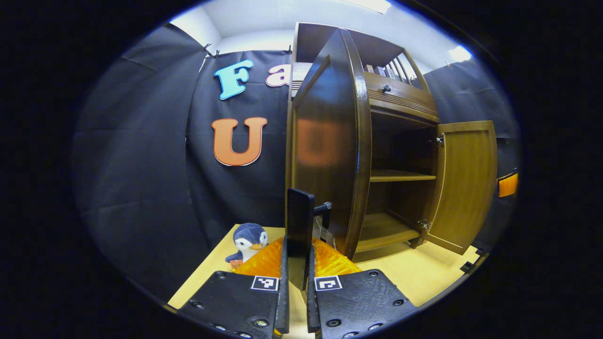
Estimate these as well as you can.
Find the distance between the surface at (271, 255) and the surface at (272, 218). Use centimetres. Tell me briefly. roughly 73.0 cm
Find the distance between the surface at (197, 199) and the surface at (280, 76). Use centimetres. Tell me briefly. roughly 94.2 cm
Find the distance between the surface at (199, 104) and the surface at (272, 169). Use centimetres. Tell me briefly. roughly 60.7 cm
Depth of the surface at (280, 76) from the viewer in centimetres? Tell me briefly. Roughly 72.3 cm from the viewpoint.
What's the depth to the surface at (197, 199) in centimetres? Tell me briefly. About 69.6 cm from the camera.
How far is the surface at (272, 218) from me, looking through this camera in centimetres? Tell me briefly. Depth: 78.4 cm.
